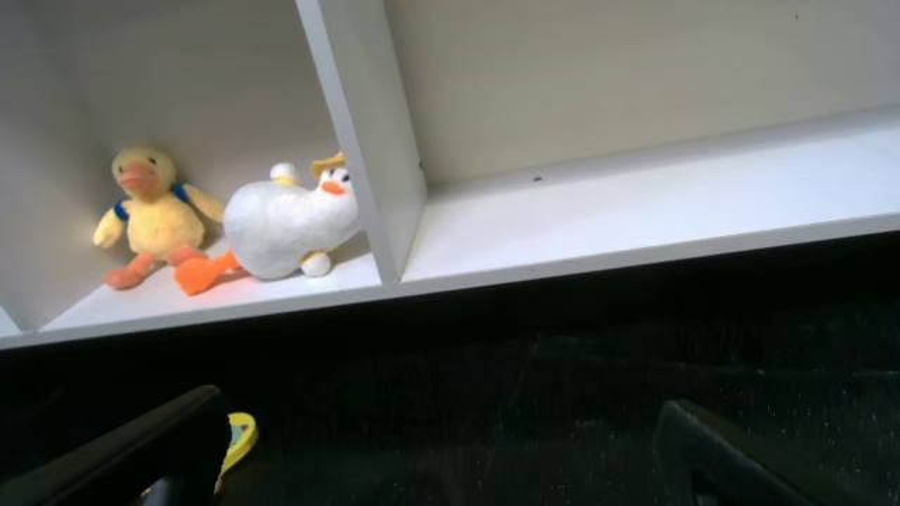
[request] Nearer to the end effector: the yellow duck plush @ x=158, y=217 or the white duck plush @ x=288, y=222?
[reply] the white duck plush
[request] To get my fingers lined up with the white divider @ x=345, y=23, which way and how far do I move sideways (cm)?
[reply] left: 6.8 cm
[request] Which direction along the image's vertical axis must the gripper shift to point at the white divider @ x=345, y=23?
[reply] up
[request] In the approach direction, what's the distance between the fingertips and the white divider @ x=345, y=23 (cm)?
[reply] 24.3 cm
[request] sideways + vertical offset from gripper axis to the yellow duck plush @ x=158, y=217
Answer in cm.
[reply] left: 27.4 cm / down: 9.5 cm
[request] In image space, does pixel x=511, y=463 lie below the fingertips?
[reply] yes
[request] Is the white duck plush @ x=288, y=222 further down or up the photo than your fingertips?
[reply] up
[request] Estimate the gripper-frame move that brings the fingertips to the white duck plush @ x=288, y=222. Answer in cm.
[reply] left: 12.0 cm / down: 6.3 cm / forward: 23.1 cm
